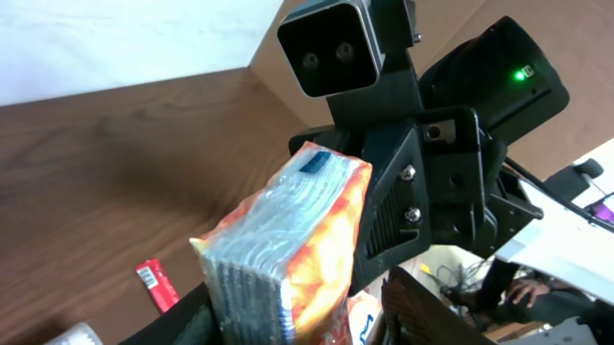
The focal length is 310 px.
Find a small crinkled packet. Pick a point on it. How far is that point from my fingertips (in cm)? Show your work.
Where the fingertips would meet: at (306, 282), depth: about 9.5 cm
Small crinkled packet: at (275, 252), depth: about 6.2 cm
Forward = object depth - fingertip depth = 6.2 - 9.5 = -3.3 cm
Right of the fingertips: about -0.6 cm
Down from the fingertips: about -1.8 cm
Distance = sqrt(forward^2 + right^2 + down^2) = sqrt((-3.3)^2 + (-0.6)^2 + (-1.8)^2) = 3.8 cm
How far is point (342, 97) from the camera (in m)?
0.17
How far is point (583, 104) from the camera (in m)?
0.67
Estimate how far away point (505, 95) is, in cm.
18.9
